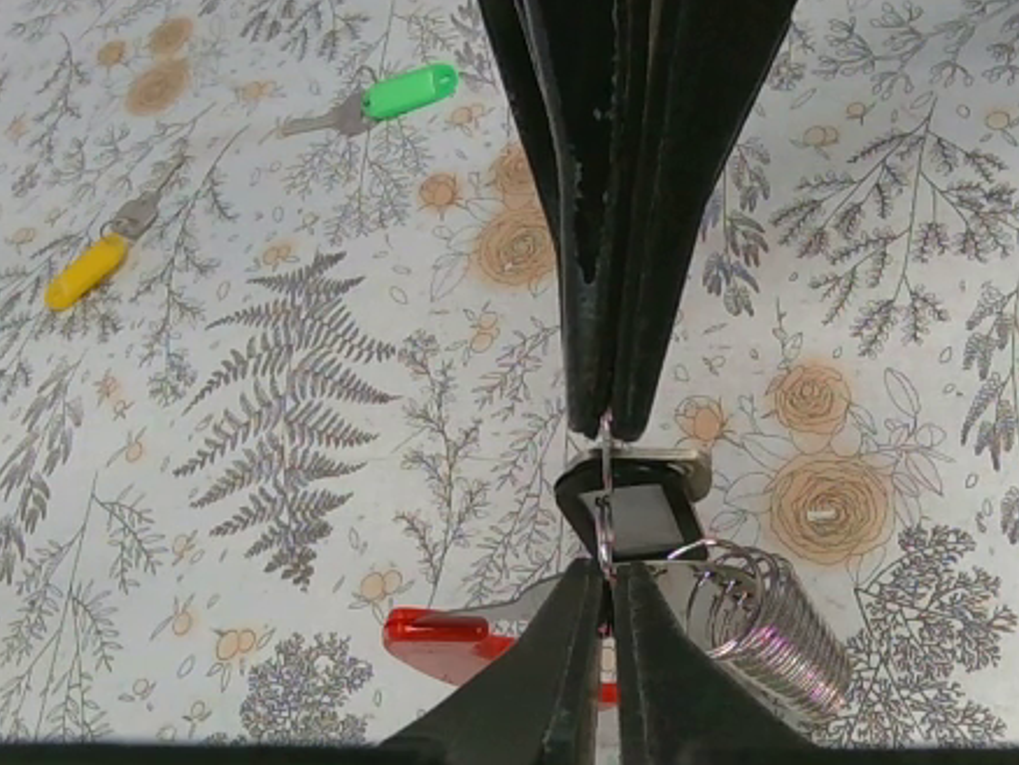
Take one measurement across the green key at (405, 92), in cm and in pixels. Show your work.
True size ≈ 4.7 cm
Endpoints: (364, 106), (457, 75)
Size in the image = √((457 − 364)² + (106 − 75)²) = 98 px
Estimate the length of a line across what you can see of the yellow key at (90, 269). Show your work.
True size ≈ 4.9 cm
Endpoints: (47, 306), (125, 240)
Size in the image = √((125 − 47)² + (306 − 240)²) = 102 px
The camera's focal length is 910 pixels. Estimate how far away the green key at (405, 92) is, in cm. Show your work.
Distance from the camera = focal length × true size ÷ size in the image = 910 × 4.7 ÷ 98 = 43.6 cm
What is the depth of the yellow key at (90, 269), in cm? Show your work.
Distance from the camera = focal length × true size ÷ size in the image = 910 × 4.9 ÷ 102 = 43.7 cm
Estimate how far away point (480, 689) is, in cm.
9.2
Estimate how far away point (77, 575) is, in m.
0.362
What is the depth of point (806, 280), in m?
0.337
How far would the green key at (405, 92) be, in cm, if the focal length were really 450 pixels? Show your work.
Distance from the camera = focal length × true size ÷ size in the image = 450 × 4.7 ÷ 98 = 21.6 cm
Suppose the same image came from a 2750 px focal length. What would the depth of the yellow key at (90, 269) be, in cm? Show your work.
Distance from the camera = focal length × true size ÷ size in the image = 2750 × 4.9 ÷ 102 = 132.1 cm
